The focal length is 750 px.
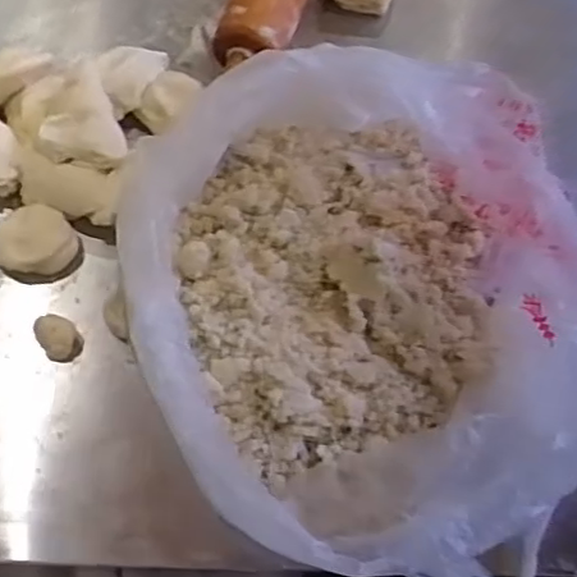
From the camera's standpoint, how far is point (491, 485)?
1.304 feet

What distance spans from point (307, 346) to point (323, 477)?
83 millimetres

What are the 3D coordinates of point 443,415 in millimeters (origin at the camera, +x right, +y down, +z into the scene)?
(92, 76, 451)

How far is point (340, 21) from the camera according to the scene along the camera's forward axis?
2.031ft

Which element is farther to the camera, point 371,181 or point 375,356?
point 371,181

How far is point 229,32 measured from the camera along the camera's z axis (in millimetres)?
549

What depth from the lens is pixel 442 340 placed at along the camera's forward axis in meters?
0.488

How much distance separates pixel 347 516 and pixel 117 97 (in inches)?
13.20

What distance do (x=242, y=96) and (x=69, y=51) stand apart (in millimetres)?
201

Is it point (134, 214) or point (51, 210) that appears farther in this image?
point (51, 210)

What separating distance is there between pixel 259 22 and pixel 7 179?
20.9 cm

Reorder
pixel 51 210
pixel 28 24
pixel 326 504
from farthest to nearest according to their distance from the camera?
1. pixel 28 24
2. pixel 51 210
3. pixel 326 504

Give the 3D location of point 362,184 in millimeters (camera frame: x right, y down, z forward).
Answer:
(52, -73, 535)

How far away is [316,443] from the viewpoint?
1.434 ft

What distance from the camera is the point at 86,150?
1.646ft

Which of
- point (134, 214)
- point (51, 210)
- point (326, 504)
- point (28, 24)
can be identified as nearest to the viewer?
point (326, 504)

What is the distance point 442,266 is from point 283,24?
0.691 feet

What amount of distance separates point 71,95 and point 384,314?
0.260m

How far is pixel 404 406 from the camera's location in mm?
450

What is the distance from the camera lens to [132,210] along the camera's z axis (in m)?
0.462

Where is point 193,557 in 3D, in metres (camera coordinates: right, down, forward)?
(-0.057, 0.163, 0.449)

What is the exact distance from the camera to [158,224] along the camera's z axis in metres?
0.456

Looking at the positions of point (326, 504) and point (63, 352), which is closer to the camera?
point (326, 504)
